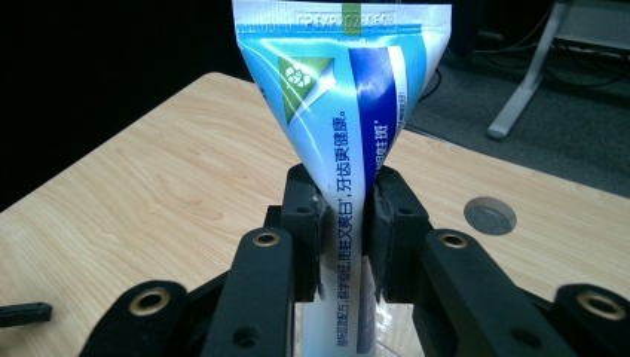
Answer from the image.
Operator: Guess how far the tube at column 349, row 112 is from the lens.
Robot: 3.2 inches.
